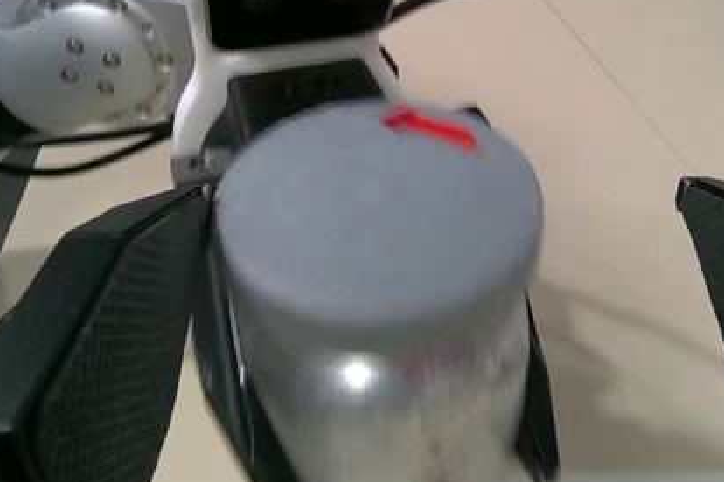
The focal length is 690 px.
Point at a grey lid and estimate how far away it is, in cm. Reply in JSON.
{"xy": [359, 224], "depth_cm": 9.0}
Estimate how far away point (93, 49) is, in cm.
22.3
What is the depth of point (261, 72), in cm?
15.9
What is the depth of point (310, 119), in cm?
11.3
